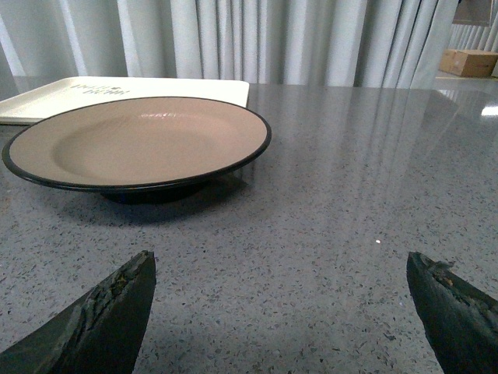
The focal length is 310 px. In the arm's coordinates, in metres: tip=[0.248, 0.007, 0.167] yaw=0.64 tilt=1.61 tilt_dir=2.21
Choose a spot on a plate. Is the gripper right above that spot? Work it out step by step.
Plate: at (148, 143)
Where the gripper would land: below the image
Error right in the image: about -0.117 m
Error up in the image: about 0.233 m
Image right, in the arm's axes = (cos(yaw), sin(yaw)) = (cos(0.64), sin(0.64)) = (0.802, 0.597)
Image up, in the arm's axes = (-sin(yaw), cos(yaw)) = (-0.597, 0.802)
Move = error right * image right + error up * image up = -0.117 * (0.802, 0.597) + 0.233 * (-0.597, 0.802) = (-0.233, 0.117) m
New position = tip + move = (0.248, 0.007) + (-0.233, 0.117) = (0.015, 0.124) m
Length of the move = sqrt((-0.233)^2 + 0.117^2) = 0.261 m
Lined up (within 0.02 m)? 0.261 >= 0.02, so no
